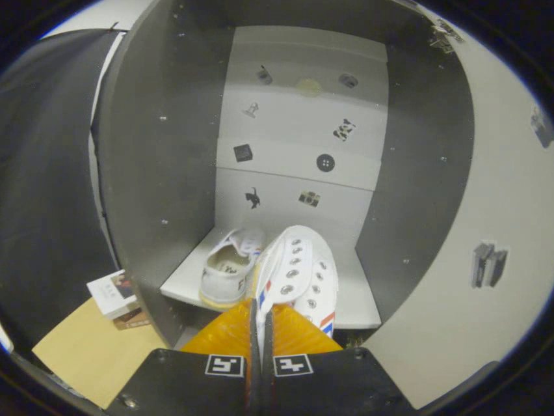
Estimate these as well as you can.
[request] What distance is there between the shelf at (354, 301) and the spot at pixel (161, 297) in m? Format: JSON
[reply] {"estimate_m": 0.331}
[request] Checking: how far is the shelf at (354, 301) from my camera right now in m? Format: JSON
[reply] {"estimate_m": 0.304}
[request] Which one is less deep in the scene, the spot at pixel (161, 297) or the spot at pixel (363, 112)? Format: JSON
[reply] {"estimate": "spot at pixel (161, 297)"}
